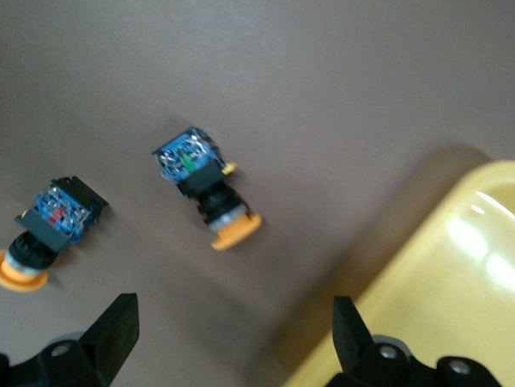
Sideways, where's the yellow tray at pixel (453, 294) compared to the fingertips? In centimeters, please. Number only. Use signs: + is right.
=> 15.8
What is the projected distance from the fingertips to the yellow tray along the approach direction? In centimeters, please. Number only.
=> 8.2
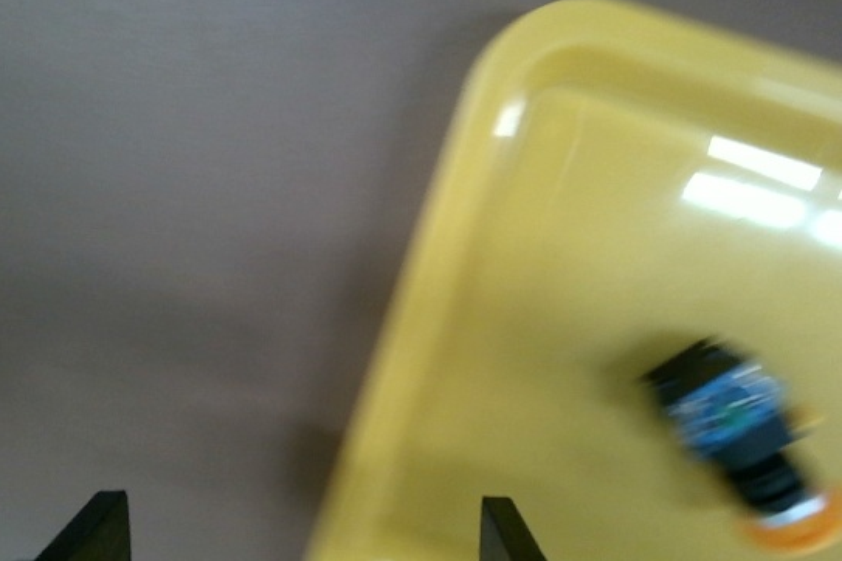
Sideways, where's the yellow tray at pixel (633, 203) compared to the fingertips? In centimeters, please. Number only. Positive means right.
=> 12.0
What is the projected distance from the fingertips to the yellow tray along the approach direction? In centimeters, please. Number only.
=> 7.5
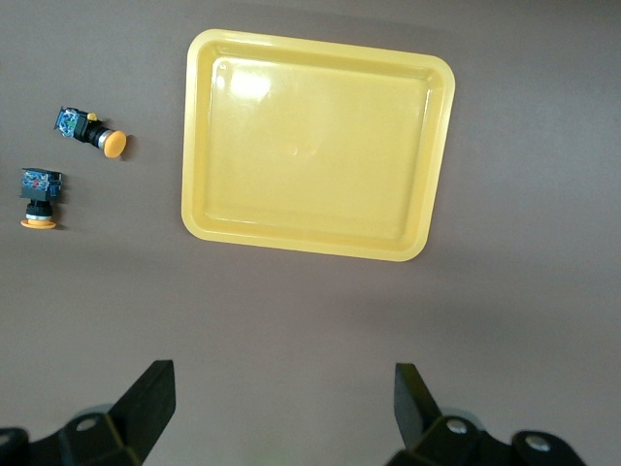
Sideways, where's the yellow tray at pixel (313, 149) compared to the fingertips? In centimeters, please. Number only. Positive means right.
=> 1.5
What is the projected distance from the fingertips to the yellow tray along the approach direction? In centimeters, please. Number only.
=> 36.3
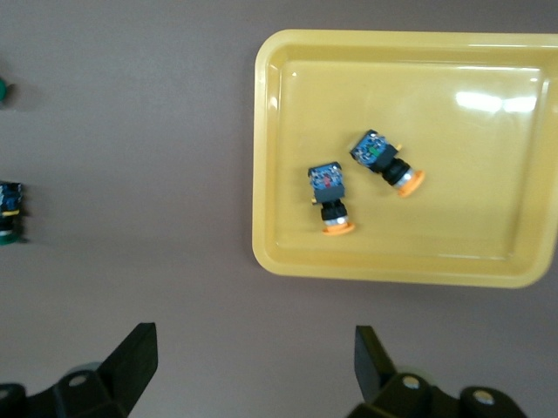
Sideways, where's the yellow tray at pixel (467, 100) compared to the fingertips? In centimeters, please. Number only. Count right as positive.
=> 21.7
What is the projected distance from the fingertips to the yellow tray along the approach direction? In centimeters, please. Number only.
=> 21.9
